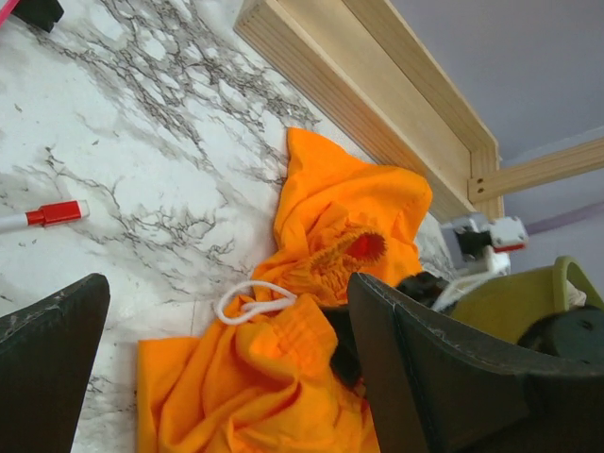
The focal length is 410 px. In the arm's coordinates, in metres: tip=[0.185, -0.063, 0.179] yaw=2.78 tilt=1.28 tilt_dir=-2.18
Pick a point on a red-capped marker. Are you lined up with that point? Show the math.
Red-capped marker: at (67, 211)
Where the gripper would land if lowered straight down: (78, 321)
Offset right in the picture ≈ -0.019 m
Offset up in the picture ≈ 0.071 m
Picture right, in the arm's axes = (cos(yaw), sin(yaw)) = (cos(2.78), sin(2.78)) = (-0.935, 0.354)
Picture up, in the arm's axes = (-sin(yaw), cos(yaw)) = (-0.354, -0.935)
Move = offset right × picture right + offset up × picture up = -0.019 × (-0.935, 0.354) + 0.071 × (-0.354, -0.935) = (-0.007, -0.073) m
New position = tip + move = (0.185, -0.063) + (-0.007, -0.073) = (0.178, -0.136) m
Distance to move = √((-0.007)² + (-0.073)²) = 0.073 m
Lined up (within 0.02 m)? 0.073 ≥ 0.02, so no
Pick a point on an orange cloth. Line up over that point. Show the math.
Orange cloth: at (242, 392)
Where the gripper would land if lowered straight down: (78, 321)
Offset right in the picture ≈ 0.097 m
Offset up in the picture ≈ -0.047 m
Picture right, in the arm's axes = (cos(yaw), sin(yaw)) = (cos(2.78), sin(2.78)) = (-0.935, 0.354)
Picture up, in the arm's axes = (-sin(yaw), cos(yaw)) = (-0.354, -0.935)
Move = offset right × picture right + offset up × picture up = 0.097 × (-0.935, 0.354) + (-0.047) × (-0.354, -0.935) = (-0.074, 0.078) m
New position = tip + move = (0.185, -0.063) + (-0.074, 0.078) = (0.111, 0.015) m
Distance to move = √((-0.074)² + 0.078²) = 0.108 m
Lined up already (within 0.02 m)? 0.108 ≥ 0.02, so no
